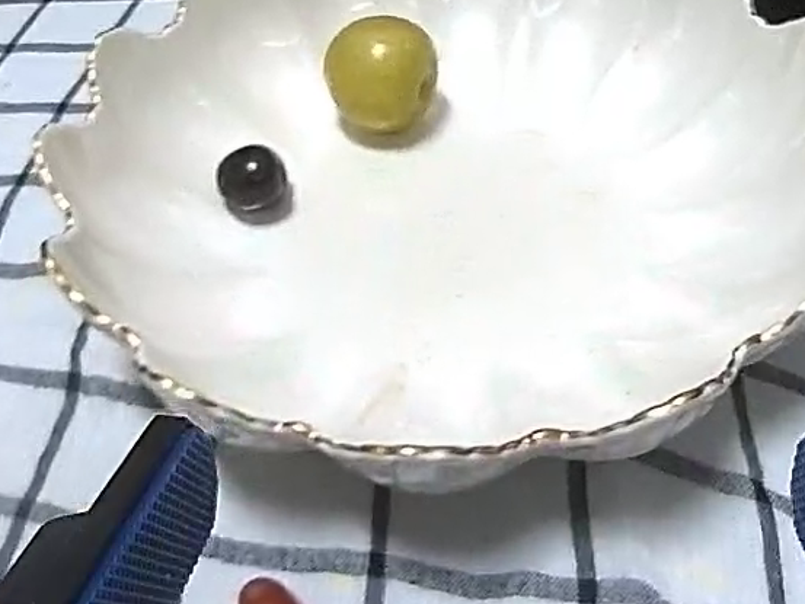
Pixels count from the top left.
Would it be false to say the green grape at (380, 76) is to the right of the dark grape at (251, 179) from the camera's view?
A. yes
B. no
B.
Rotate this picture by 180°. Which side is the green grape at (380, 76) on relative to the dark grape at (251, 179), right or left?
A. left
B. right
A.
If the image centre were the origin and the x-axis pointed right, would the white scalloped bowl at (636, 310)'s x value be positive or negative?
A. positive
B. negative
A.
